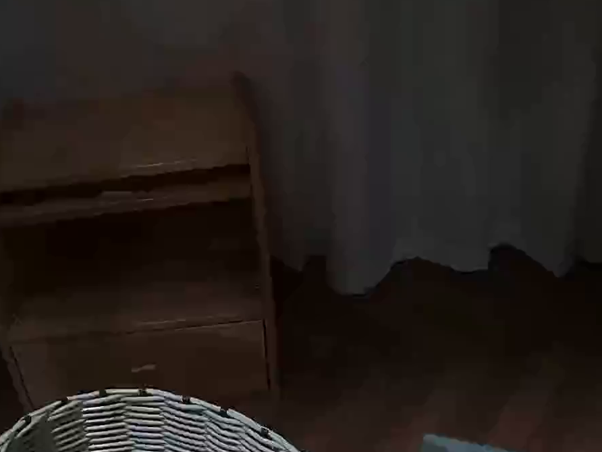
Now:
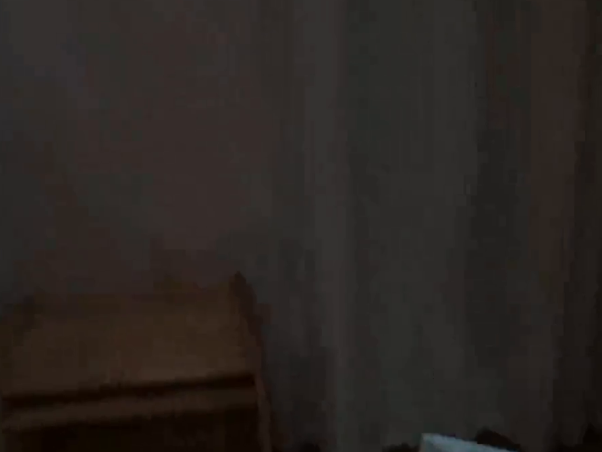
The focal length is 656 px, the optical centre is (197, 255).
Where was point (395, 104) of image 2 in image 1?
out of view
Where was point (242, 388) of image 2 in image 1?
[238, 181]
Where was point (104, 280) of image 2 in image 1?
[93, 78]
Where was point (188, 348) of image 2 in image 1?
[181, 142]
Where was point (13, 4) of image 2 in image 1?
out of view
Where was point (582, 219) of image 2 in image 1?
out of view
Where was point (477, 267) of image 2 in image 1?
[502, 60]
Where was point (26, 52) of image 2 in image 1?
out of view
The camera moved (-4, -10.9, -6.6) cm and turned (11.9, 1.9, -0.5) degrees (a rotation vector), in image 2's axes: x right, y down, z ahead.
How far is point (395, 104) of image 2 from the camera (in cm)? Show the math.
Match in image 1: out of view, so can't triangulate
Estimated depth ≈ 101.2 cm
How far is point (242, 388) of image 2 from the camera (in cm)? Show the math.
Match in image 1: (238, 181)
Lens distortion: small
With the camera's turn undone = (238, 181) rotated by (-11.9, -1.9, 0.5) degrees = (216, 318)
Parallax in y = 318 - 388 = -70 px
Pixels from centre = 318 - 255 = 63 px
Depth = (focal length × move down - pixels from centre × move ahead) / parallax = (656 × (-10.9) - 63 × (-6.6)) / (-70) = (-7150.4 - (-415.8)) / (-70) = -6734.6 / (-70) = 96.2 cm
